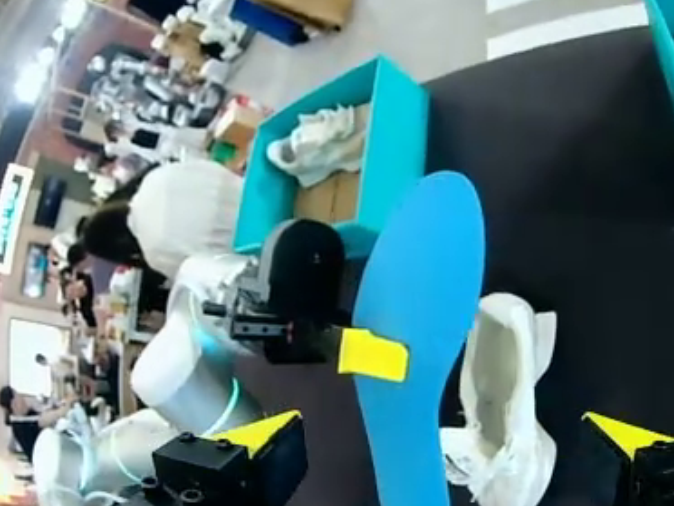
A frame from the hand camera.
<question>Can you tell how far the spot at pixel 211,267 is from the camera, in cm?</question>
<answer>38.8 cm.</answer>
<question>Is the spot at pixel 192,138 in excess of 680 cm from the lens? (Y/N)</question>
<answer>N.</answer>
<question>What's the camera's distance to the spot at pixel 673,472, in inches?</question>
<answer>1.7 in.</answer>
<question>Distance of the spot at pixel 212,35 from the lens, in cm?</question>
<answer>415.0 cm.</answer>
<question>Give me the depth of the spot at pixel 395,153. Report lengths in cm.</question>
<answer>56.6 cm.</answer>
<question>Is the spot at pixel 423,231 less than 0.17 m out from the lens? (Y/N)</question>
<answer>N.</answer>
